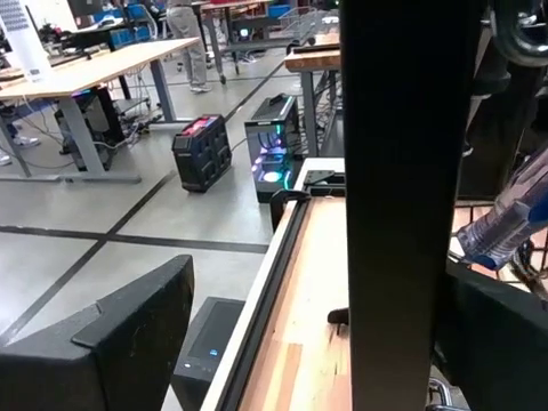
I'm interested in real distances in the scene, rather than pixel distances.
A straight line from the spot at pixel 238,58 to the spot at pixel 266,307 would be 5.56 m long.
The spot at pixel 72,122 appears at a camera distance of 2.64 m.
Subtracting the depth of the spot at pixel 266,307 from that of the spot at pixel 214,140 gives 2.07 m.
